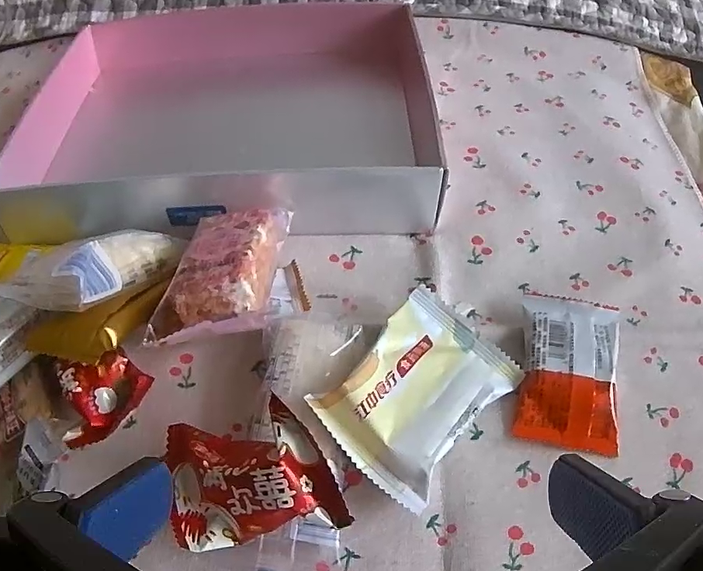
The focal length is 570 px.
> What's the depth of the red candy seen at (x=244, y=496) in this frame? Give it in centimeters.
17.7 centimeters
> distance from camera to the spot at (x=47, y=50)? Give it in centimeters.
43.9 centimeters
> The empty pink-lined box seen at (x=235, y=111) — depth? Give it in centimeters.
37.0 centimeters
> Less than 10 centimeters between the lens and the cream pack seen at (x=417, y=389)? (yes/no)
no
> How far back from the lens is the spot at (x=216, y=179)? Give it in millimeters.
267 millimeters
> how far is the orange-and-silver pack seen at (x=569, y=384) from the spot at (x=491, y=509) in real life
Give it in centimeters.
6.5 centimeters
